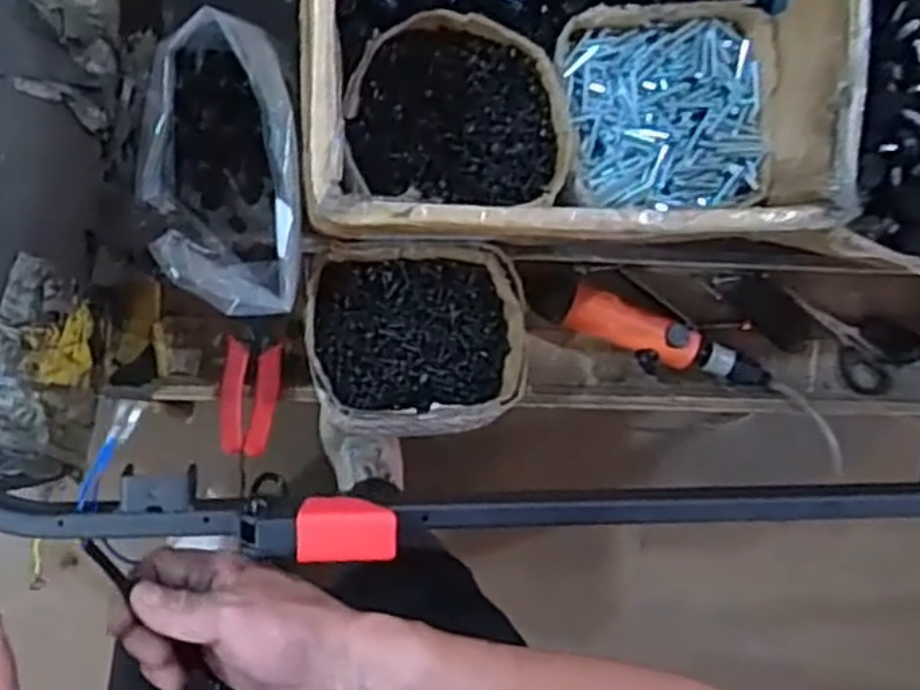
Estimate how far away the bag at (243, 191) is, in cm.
65.1
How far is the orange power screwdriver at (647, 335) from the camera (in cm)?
75.8
